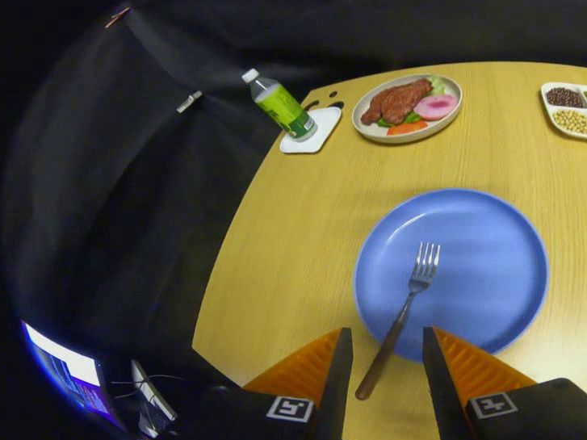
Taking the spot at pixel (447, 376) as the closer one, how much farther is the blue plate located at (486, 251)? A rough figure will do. Approximately 14 cm
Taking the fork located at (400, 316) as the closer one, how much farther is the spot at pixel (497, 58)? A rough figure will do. Approximately 12 cm
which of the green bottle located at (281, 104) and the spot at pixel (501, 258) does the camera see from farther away The green bottle located at (281, 104)
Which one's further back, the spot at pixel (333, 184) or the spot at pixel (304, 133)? The spot at pixel (304, 133)
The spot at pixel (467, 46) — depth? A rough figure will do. Approximately 37 cm
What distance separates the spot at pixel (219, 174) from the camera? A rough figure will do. Approximately 94 cm
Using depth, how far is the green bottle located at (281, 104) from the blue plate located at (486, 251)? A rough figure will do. Approximately 45 cm
